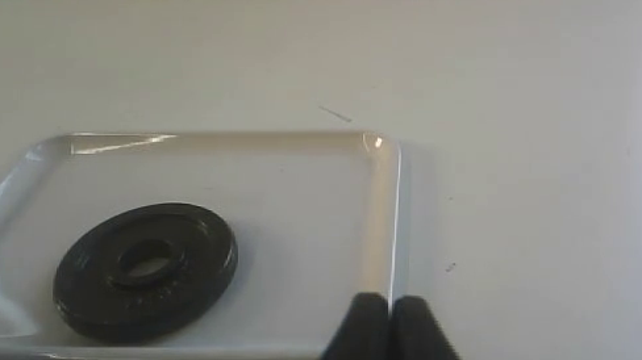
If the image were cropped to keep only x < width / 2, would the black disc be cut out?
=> No.
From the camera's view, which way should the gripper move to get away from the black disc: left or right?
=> Right.
